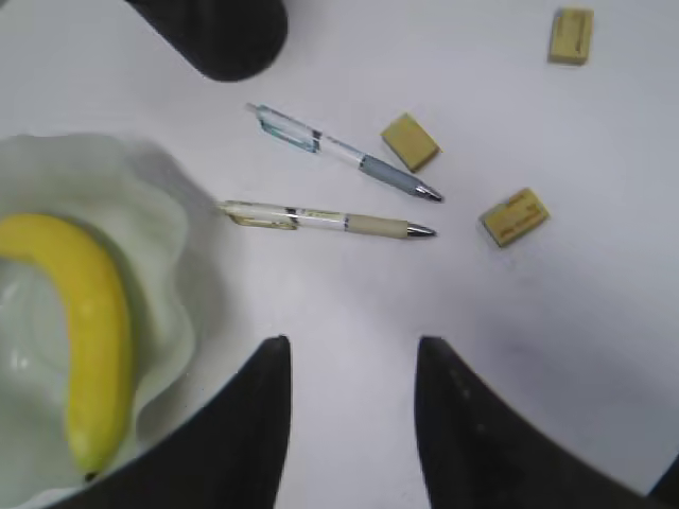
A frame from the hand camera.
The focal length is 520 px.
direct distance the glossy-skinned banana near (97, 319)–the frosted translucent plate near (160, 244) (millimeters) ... 64
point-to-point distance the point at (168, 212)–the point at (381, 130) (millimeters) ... 143
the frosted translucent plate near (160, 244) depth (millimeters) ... 352
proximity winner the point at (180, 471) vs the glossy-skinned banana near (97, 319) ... point at (180, 471)
